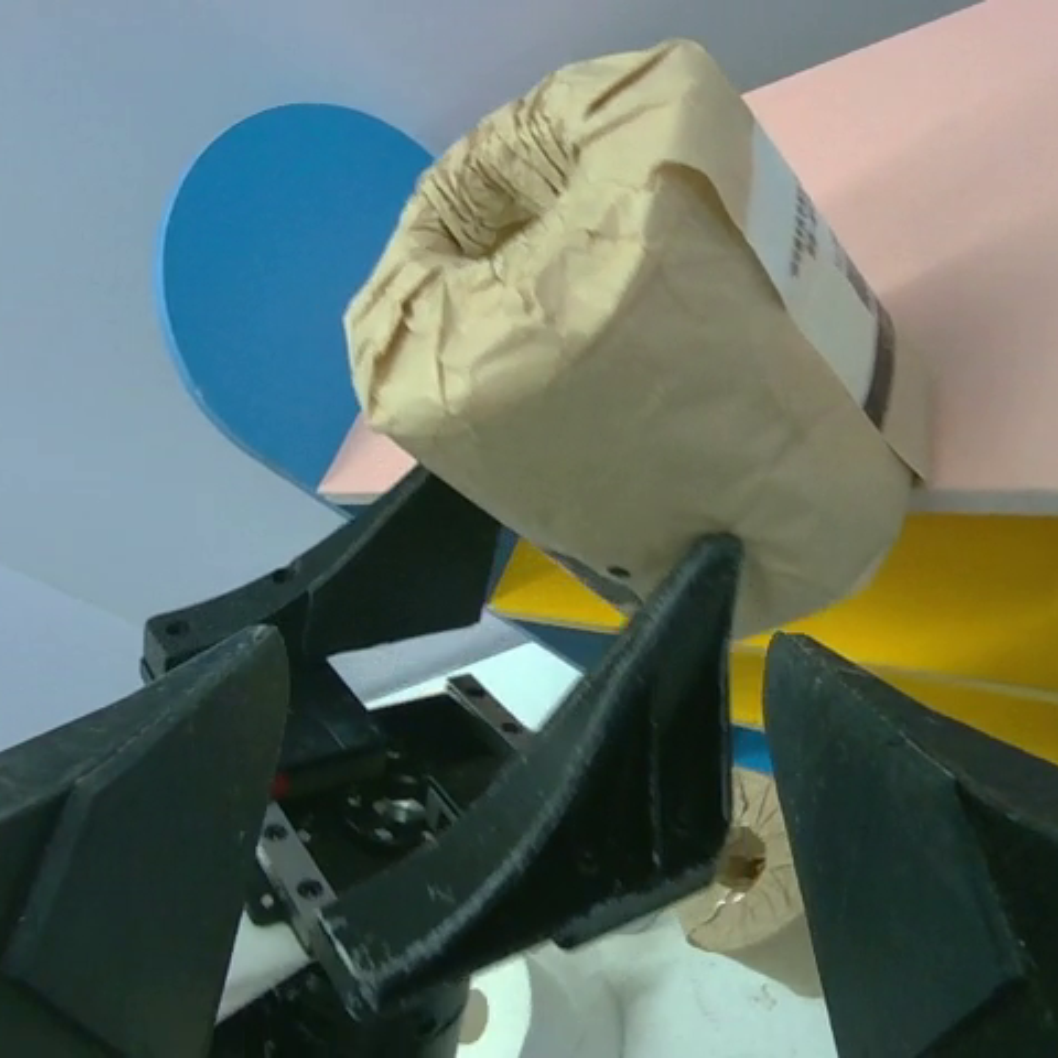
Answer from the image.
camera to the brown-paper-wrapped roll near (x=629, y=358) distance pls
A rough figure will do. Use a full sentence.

Judging by eye, the brown-paper-wrapped roll near (x=629, y=358) is 18 cm from the camera.

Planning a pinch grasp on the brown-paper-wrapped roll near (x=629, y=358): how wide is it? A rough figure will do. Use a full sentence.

A gripper closing on the brown-paper-wrapped roll near (x=629, y=358) needs an opening of about 10 cm.

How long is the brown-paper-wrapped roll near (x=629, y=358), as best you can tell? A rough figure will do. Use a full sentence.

Measured along its longest side, the brown-paper-wrapped roll near (x=629, y=358) is about 14 cm.

